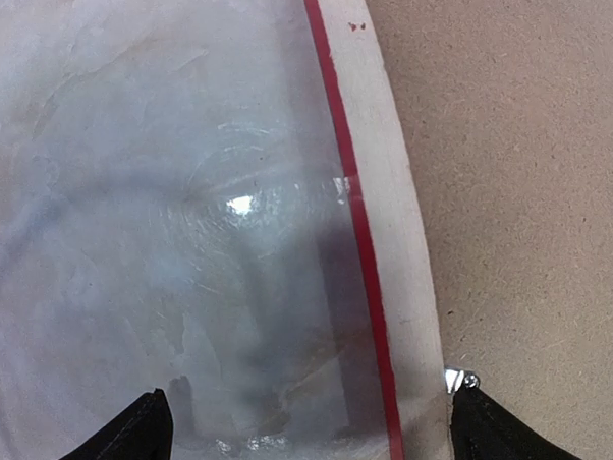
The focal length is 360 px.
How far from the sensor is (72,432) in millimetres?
105

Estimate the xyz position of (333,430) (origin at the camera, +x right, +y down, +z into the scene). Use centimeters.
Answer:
(0.9, 7.0, 11.1)

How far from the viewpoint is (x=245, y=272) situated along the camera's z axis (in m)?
0.111

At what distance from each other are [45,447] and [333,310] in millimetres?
136

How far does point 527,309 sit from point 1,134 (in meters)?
0.221

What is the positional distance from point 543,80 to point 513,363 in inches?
4.58

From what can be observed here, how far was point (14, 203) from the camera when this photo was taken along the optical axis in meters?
0.107

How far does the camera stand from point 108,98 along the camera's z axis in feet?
0.363

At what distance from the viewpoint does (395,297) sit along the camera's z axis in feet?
0.341

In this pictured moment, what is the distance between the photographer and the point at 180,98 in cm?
11.2

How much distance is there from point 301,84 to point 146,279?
8.3 centimetres

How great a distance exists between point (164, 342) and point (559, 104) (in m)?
0.180

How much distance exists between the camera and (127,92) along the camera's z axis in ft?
0.365

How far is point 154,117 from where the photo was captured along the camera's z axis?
11.1 centimetres

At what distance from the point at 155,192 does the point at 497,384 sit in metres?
0.141

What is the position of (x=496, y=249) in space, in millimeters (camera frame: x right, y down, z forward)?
(68, 7, 116)

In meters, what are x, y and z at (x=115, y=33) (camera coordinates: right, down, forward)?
(-0.074, -0.077, 0.112)

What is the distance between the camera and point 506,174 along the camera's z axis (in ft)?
0.386
